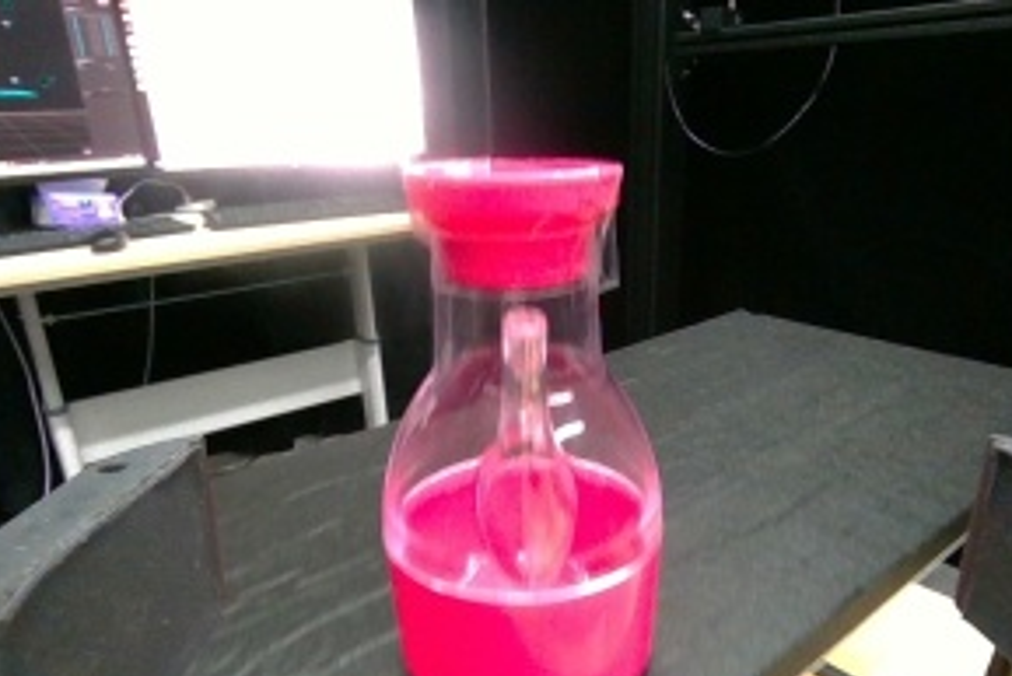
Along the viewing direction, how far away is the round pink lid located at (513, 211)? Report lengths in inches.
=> About 5.2 inches.
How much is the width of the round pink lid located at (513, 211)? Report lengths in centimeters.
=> It's about 2.2 centimeters across.
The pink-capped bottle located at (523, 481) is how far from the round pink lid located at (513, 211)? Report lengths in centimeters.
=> Approximately 5.2 centimeters.
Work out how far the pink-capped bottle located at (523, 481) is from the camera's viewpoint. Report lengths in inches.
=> Depth: 6.0 inches.
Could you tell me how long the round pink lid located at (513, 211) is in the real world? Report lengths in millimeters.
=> Roughly 33 millimeters.
